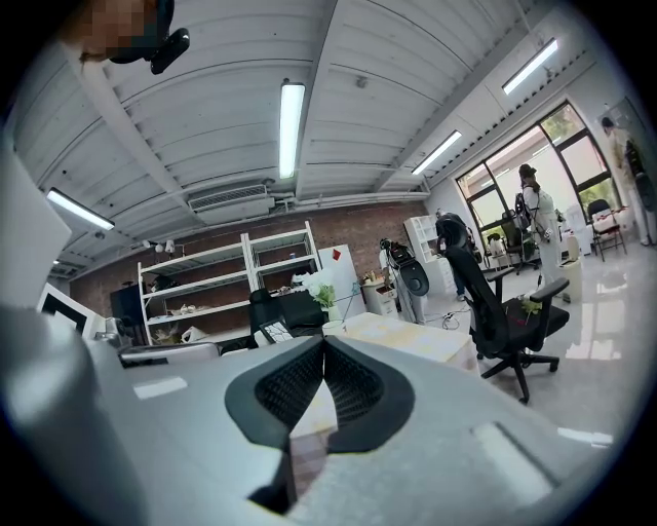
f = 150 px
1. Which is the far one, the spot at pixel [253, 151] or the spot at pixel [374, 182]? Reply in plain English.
That would be the spot at pixel [374, 182].
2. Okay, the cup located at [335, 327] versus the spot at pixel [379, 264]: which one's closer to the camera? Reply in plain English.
The cup located at [335, 327] is the nearer one.
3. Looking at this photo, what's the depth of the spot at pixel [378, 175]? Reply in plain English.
The depth is 2.96 meters.
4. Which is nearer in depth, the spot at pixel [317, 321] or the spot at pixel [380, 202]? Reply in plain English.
The spot at pixel [317, 321] is in front.
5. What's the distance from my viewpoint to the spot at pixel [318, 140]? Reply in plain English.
I'd estimate 1.80 meters.
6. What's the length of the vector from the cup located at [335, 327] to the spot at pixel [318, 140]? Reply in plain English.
I'd say 2.29 meters.
